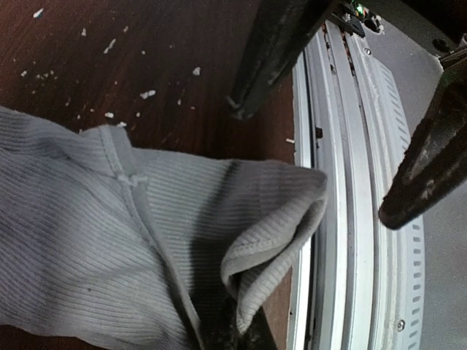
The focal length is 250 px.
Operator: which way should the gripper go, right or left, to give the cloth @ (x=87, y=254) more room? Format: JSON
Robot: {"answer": "right"}
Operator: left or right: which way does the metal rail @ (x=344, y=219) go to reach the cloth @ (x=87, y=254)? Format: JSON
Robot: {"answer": "left"}
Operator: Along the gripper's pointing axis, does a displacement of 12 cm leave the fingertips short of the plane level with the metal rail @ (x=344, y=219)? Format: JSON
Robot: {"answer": false}
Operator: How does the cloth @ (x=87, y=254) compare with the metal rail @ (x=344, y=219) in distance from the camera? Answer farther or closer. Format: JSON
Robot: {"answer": "closer"}
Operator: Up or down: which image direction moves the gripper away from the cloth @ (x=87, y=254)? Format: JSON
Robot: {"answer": "down"}
